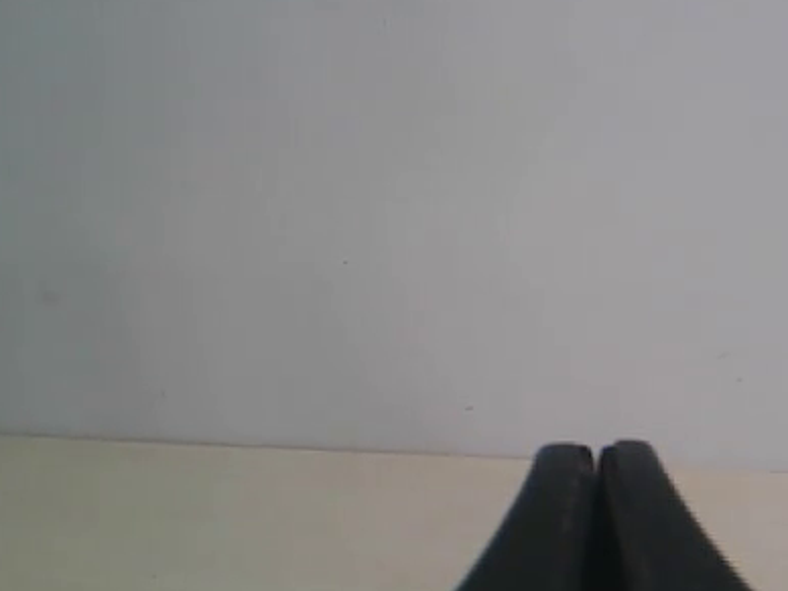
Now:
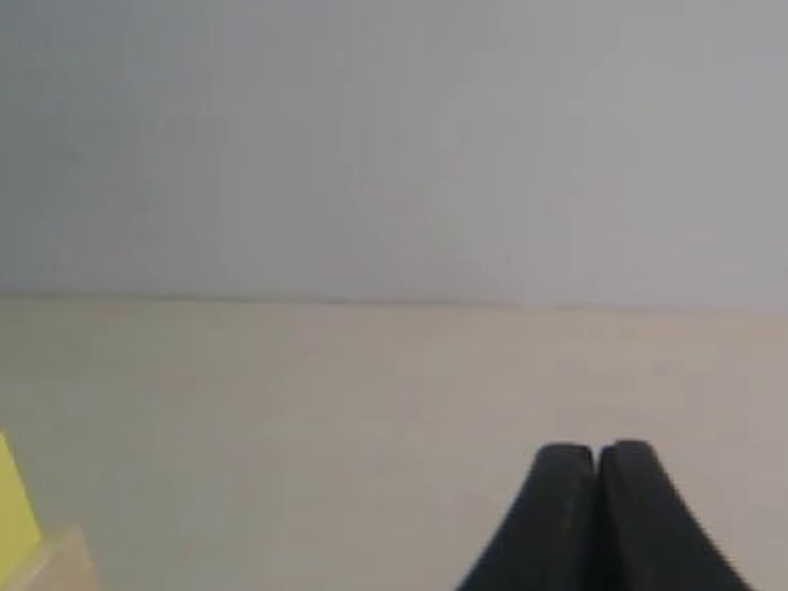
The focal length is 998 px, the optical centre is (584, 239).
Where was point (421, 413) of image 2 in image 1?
[376, 567]
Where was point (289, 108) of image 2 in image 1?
[263, 261]
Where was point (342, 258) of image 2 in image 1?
[305, 404]
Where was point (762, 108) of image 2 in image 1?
[711, 275]
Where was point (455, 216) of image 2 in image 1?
[418, 366]
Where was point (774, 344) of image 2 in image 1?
[721, 500]
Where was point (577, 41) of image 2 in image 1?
[540, 209]
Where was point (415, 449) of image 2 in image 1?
out of view
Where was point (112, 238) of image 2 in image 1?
[79, 379]
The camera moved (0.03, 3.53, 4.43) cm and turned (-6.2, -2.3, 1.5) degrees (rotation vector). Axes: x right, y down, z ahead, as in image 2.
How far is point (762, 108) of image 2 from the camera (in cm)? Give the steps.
Same point in image 1: (711, 275)
Lens distortion: small
Corrected for the turn = (711, 275) rotated by (6.2, 2.3, -1.5) degrees = (752, 163)
Parallax in y = 163 − 108 = 55 px
Pixels from centre = 163 − 239 = -76 px
Depth = (focal length × move down − pixels from centre × move ahead) ÷ parallax = (998 × 3.53 − (-76) × 4.43) ÷ 55 = (3522.94 − (-336.68)) ÷ 55 = 3859.62 ÷ 55 = 70.2 cm
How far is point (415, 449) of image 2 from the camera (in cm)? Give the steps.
Same point in image 1: out of view, so can't triangulate
Estimated depth ≈ 62.6 cm
